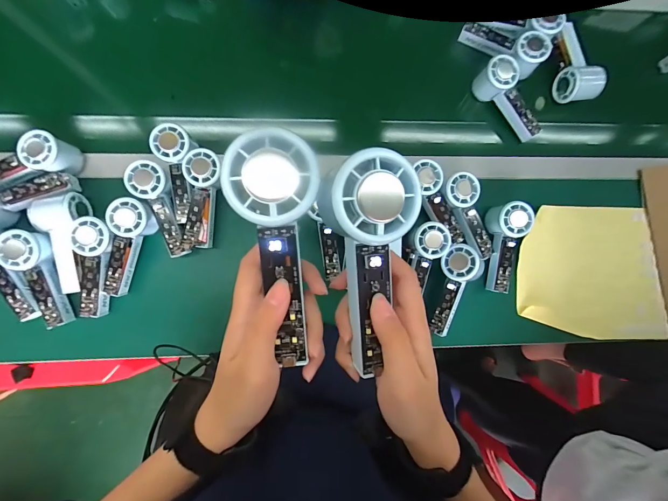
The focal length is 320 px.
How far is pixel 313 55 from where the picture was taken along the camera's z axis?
2.369 feet

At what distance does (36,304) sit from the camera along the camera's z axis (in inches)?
19.10

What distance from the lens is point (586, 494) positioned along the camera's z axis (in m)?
0.43

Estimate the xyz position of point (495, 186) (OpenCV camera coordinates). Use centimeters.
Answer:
(31.6, -12.5, 63.1)

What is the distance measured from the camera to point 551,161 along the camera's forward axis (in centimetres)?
65.6

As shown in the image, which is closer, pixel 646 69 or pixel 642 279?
pixel 642 279

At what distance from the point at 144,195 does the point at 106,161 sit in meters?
0.12

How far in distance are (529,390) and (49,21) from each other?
1429 mm

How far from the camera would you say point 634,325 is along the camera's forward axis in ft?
1.92

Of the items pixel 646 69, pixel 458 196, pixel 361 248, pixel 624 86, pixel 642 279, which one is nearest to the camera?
pixel 361 248

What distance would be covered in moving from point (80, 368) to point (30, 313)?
280 millimetres

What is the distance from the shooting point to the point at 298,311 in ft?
0.71

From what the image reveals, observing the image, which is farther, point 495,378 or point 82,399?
point 82,399

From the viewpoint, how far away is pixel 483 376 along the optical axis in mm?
1054

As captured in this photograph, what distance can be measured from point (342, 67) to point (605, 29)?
72.5 cm

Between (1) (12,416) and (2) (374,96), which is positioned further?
(1) (12,416)

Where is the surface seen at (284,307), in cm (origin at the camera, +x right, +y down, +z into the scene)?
(-3.1, 3.6, 20.2)

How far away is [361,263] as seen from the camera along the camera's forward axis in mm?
217

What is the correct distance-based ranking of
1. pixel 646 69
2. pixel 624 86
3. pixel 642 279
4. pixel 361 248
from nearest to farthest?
pixel 361 248
pixel 642 279
pixel 646 69
pixel 624 86

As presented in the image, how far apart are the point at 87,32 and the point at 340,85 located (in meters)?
0.57

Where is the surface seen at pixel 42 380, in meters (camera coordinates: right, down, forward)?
(-0.616, 0.275, 0.683)

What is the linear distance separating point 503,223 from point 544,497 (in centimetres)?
44.1

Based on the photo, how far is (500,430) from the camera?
0.94 meters
